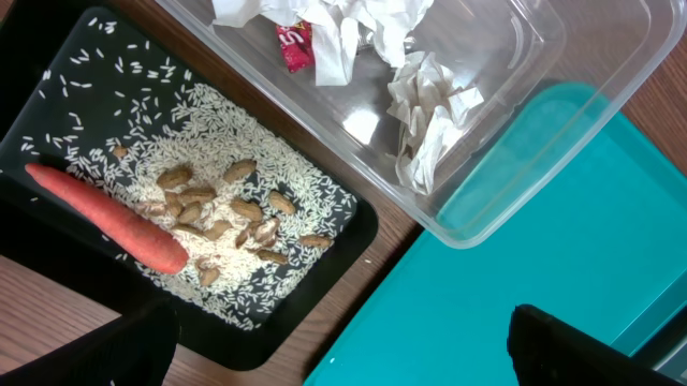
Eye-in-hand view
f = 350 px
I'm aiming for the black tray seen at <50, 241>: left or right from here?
Hmm, left.
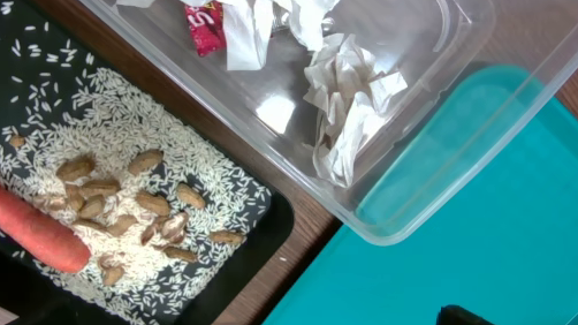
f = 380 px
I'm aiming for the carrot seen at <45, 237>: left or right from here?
Hmm, left.
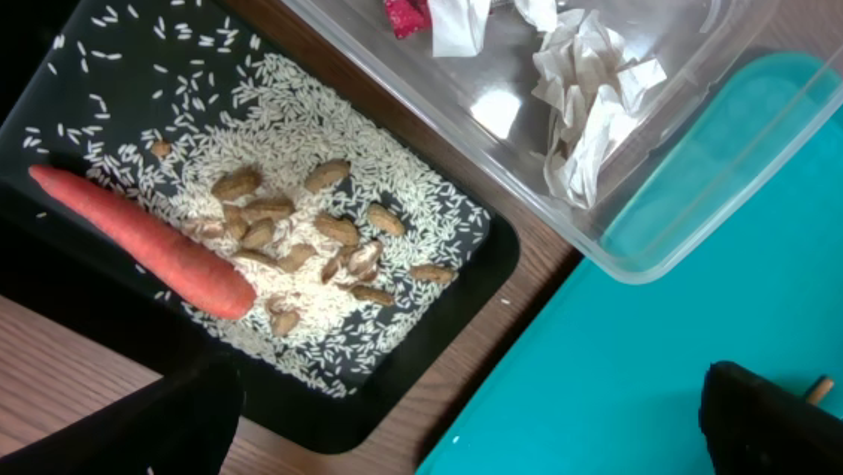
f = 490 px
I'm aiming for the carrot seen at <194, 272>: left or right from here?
Hmm, left.
